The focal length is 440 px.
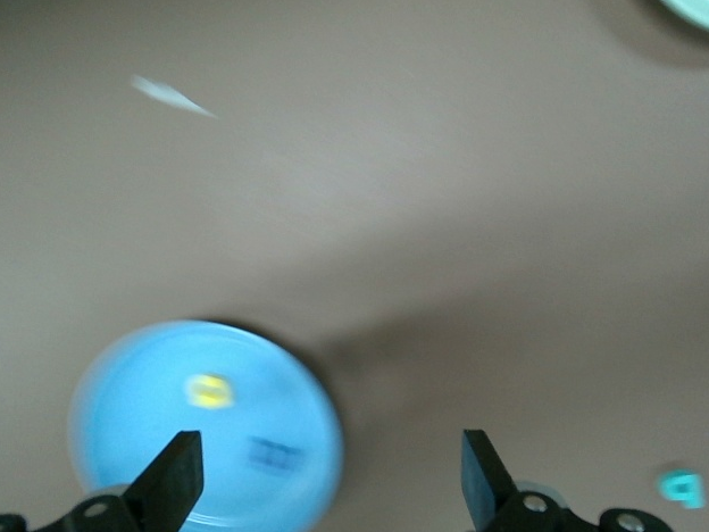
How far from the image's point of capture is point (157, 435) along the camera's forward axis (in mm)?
353

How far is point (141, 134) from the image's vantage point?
0.33m

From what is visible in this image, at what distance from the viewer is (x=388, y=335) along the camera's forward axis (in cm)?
34.5

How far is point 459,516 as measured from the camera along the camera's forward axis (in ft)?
1.19

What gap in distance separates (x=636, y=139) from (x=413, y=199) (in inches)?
6.69

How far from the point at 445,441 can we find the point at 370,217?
0.19 m

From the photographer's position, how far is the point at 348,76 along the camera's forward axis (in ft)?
1.05

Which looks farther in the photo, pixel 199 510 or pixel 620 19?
pixel 199 510

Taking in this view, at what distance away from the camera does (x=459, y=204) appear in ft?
1.08

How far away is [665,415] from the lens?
0.34 meters

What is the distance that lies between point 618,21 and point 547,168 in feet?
0.37

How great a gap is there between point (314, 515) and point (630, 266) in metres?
0.31

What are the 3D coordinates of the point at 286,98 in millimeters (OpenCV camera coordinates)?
(-49, -123, 324)

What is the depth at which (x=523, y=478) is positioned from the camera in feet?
1.17

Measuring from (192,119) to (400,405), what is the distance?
27.1cm

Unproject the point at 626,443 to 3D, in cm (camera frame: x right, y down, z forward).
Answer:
(22.2, 14.5, 34.9)

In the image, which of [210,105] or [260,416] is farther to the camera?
[260,416]

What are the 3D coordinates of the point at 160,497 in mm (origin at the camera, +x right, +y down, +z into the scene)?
(-53, 63, 119)

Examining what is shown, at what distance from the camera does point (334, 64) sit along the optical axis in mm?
320

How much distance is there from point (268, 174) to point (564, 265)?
23.5 cm

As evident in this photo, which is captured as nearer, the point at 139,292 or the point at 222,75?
the point at 222,75
